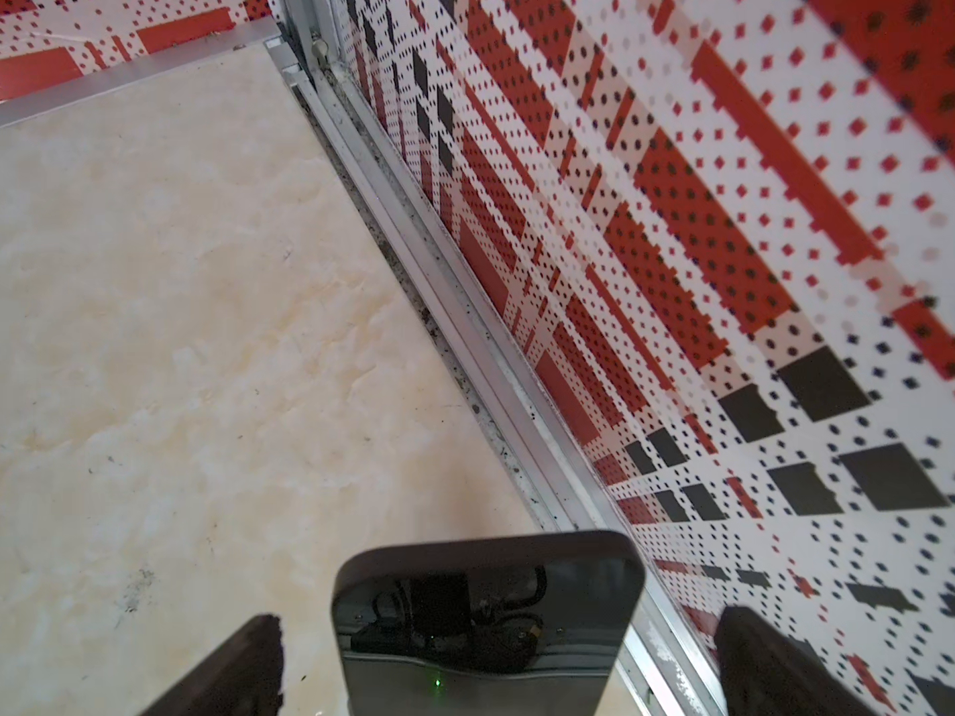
Find the gripper-frame vertical offset from the pointing axis to the phone at (x=485, y=696). (Unit: centimetres) Roughly is fine. Return JSON. Count down as positive.
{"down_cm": 3}

Is the gripper going to be short of the phone at (x=485, y=696) even after moving 2.8 cm in the direction it points? Return JSON.
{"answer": false}

